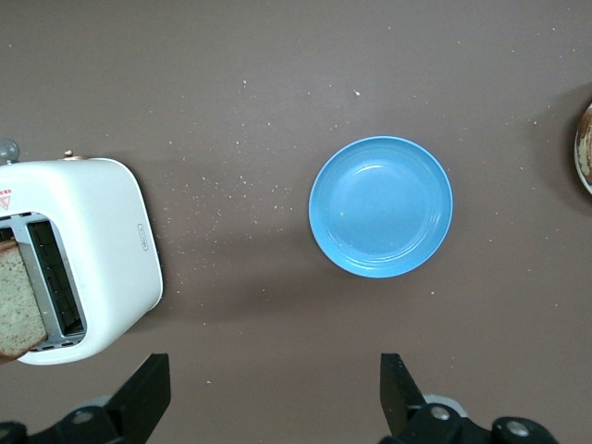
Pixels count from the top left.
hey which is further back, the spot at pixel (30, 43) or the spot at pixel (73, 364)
The spot at pixel (73, 364).
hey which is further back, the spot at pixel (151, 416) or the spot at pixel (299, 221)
The spot at pixel (299, 221).
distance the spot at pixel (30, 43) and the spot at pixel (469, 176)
0.632 m.
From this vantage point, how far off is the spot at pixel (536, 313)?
0.546 m.
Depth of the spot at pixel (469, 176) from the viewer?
0.509 m.
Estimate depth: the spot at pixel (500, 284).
0.538 m.
